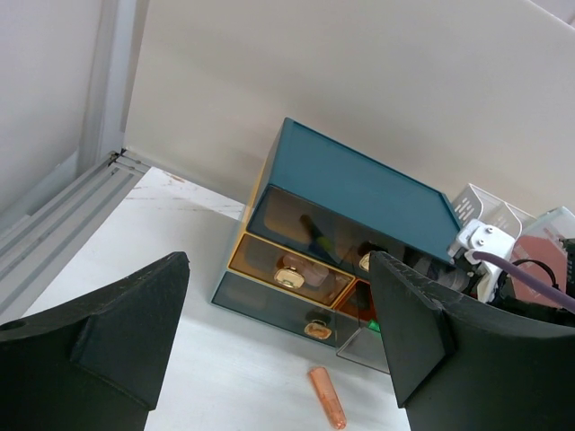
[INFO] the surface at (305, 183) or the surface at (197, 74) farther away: the surface at (197, 74)
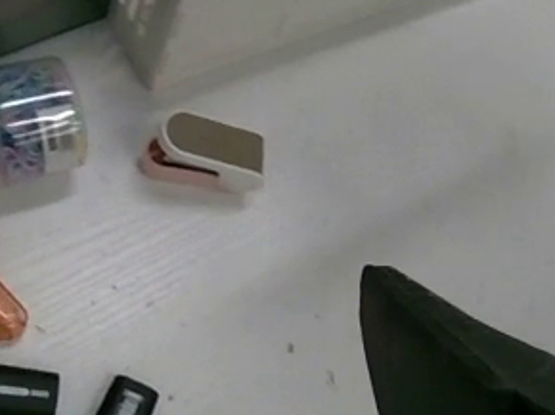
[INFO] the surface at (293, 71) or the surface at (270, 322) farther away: the surface at (293, 71)
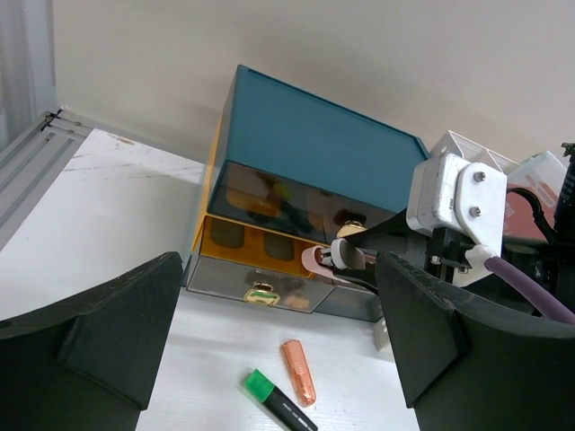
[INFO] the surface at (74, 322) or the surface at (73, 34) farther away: the surface at (73, 34)
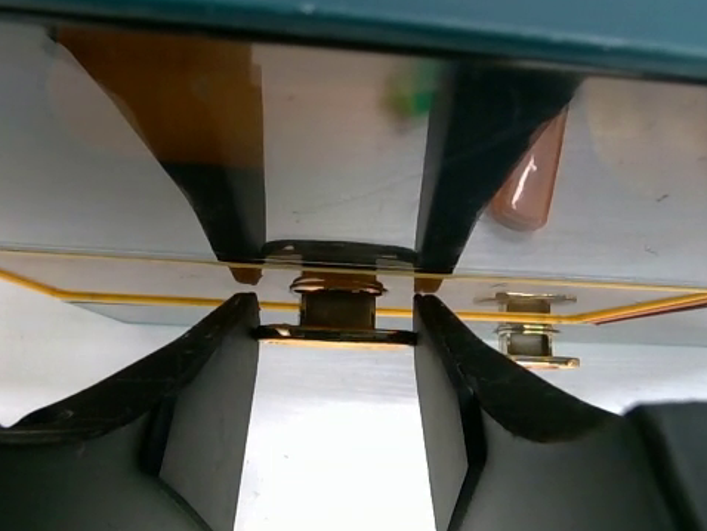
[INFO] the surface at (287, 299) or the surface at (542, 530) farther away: the surface at (287, 299)
